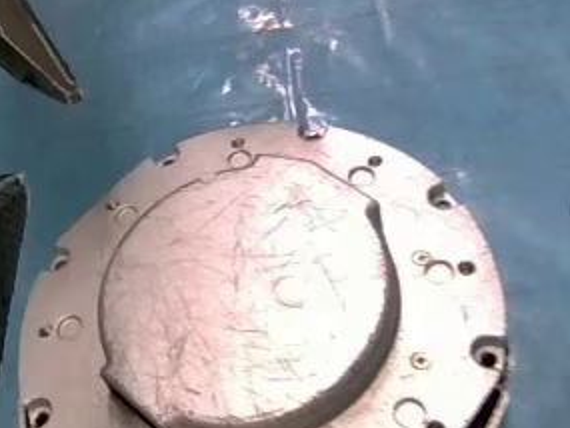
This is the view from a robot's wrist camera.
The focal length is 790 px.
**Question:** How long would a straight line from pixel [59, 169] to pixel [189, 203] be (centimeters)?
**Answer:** about 12.0 cm

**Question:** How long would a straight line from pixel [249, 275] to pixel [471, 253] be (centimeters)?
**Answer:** about 4.0 cm

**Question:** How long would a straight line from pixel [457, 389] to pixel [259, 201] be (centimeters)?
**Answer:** about 4.7 cm

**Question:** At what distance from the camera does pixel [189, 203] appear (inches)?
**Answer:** about 5.9 in

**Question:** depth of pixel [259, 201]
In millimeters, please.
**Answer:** about 149 mm

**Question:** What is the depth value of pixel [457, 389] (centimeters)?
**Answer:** about 13.0 cm

